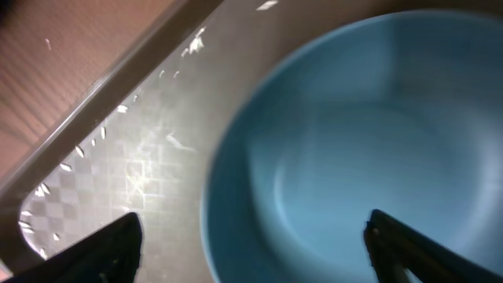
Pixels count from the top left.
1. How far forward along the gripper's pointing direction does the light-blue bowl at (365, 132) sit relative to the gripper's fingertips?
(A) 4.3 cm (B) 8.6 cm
B
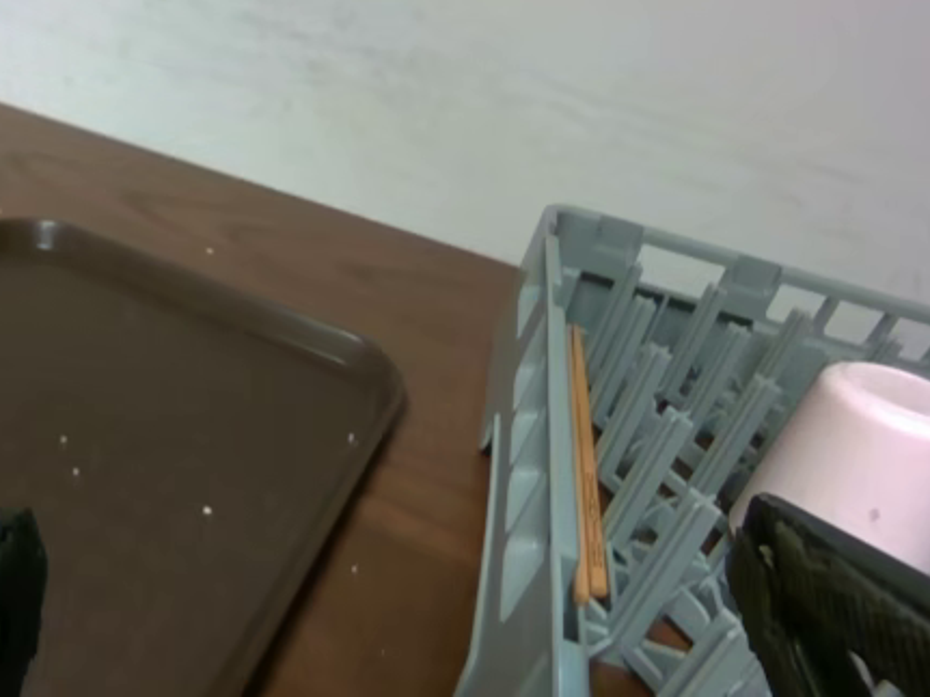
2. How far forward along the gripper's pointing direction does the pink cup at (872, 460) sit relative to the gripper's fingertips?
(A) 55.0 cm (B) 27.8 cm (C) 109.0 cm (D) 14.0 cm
D
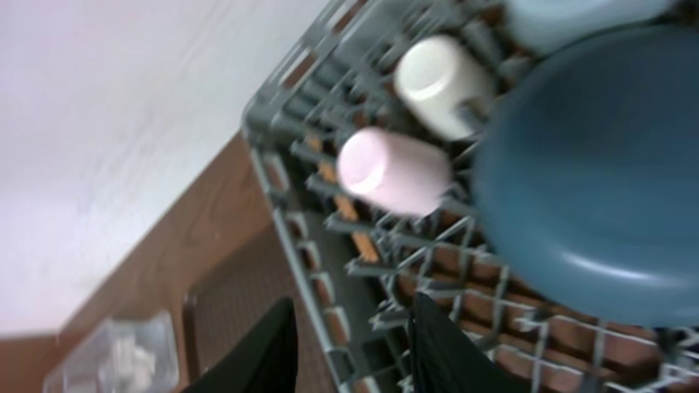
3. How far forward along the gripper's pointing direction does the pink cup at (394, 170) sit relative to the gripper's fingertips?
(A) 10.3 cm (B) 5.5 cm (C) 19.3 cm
C
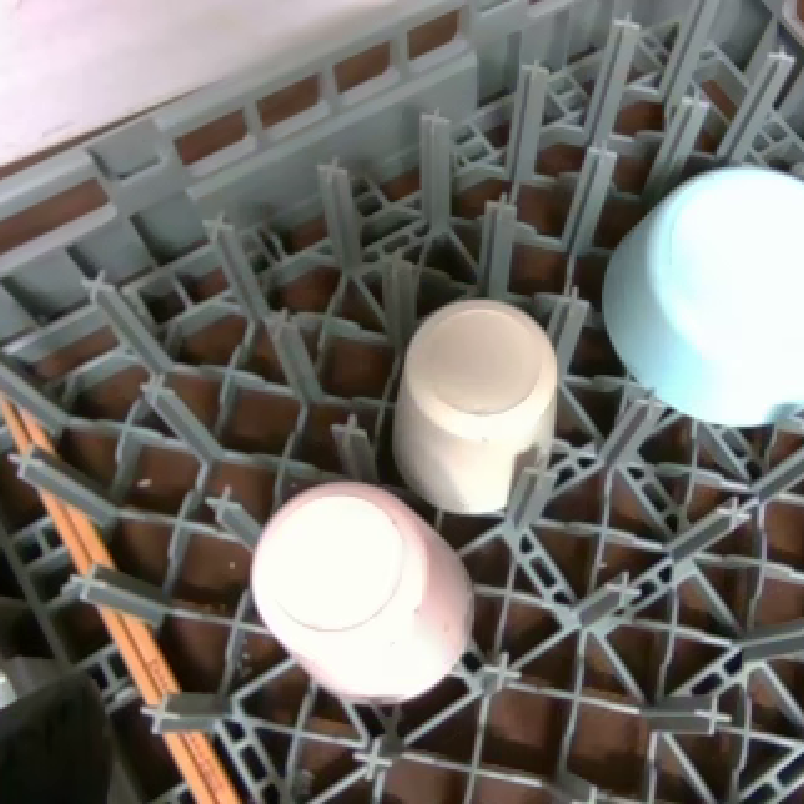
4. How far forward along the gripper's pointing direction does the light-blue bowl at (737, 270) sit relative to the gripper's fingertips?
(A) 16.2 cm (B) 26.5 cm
B
